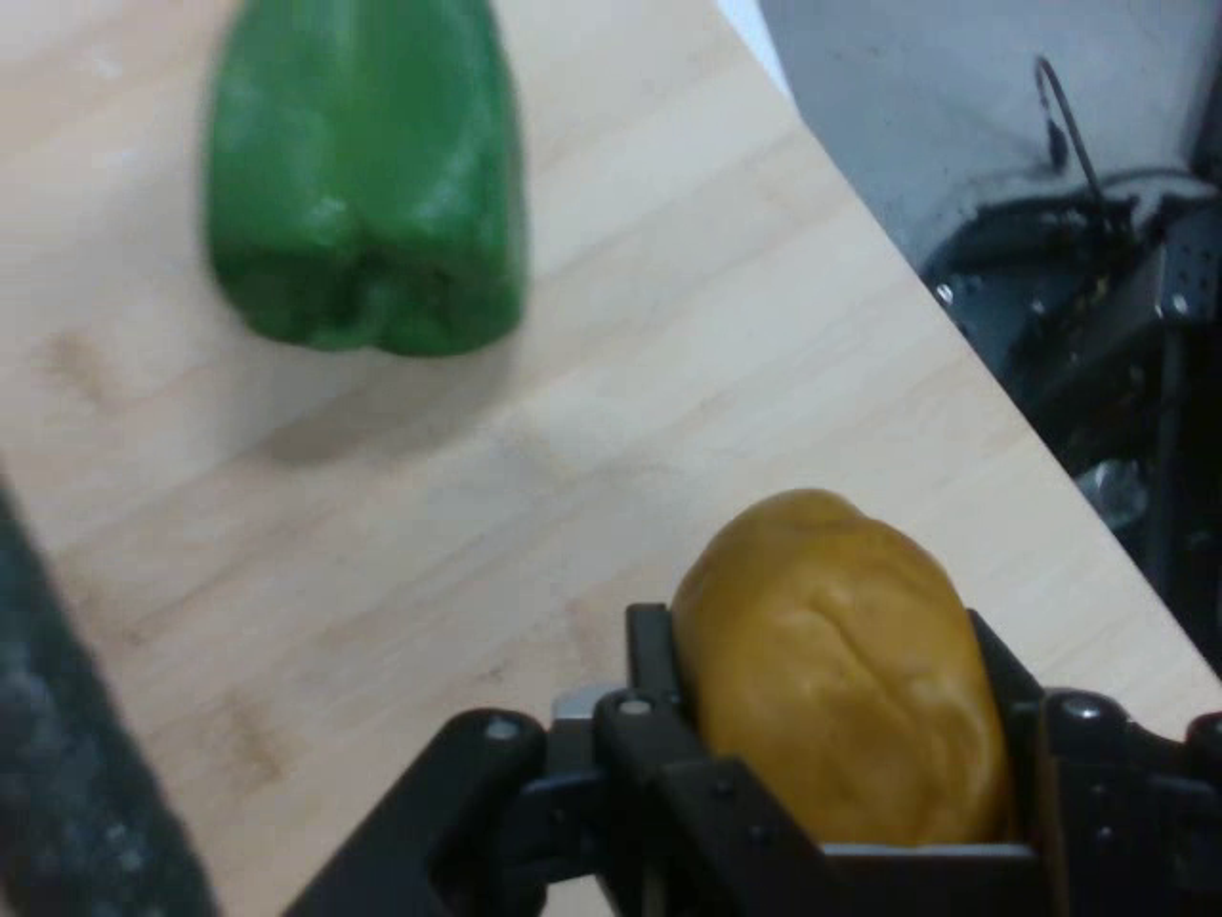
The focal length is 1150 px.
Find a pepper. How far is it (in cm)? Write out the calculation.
Location: (367, 209)
Endpoints: (207, 177), (522, 177)
Span in pixels = 522 − 207 = 315 px
Real span ≈ 6.4 cm
Distance from the camera = focal length × real span / span in pixels = 1150 × 6.4 / 315 = 23.4 cm
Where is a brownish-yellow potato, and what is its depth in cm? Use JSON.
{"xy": [829, 654], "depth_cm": 14.7}
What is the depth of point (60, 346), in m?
0.28
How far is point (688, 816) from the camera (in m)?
0.10
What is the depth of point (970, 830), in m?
0.14
